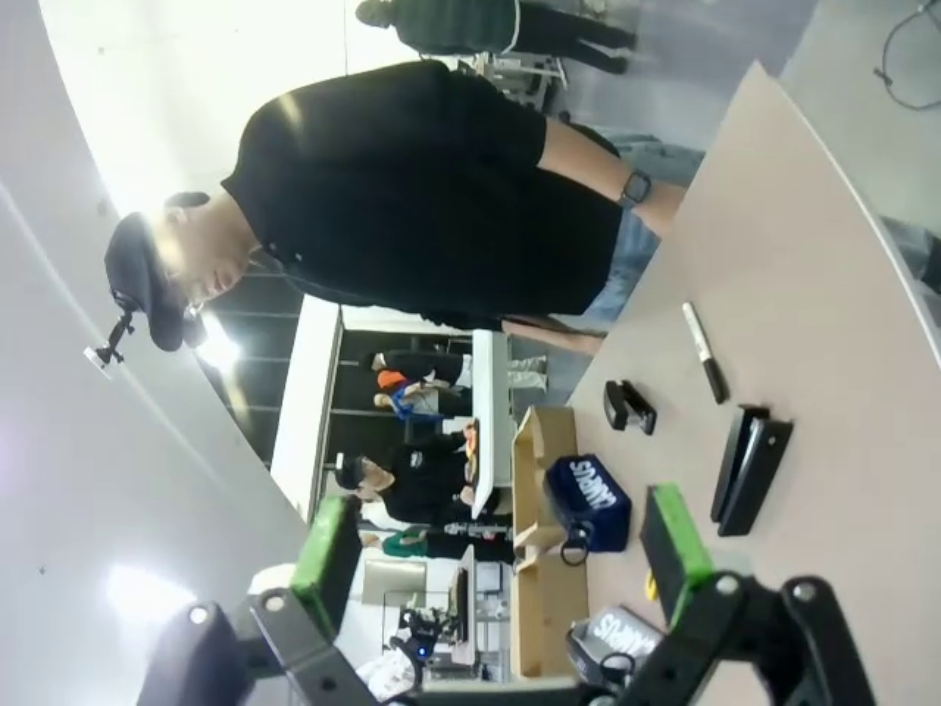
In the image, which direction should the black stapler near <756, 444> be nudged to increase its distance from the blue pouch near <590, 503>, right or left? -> right
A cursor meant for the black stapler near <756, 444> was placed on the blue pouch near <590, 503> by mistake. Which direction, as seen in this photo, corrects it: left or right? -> right
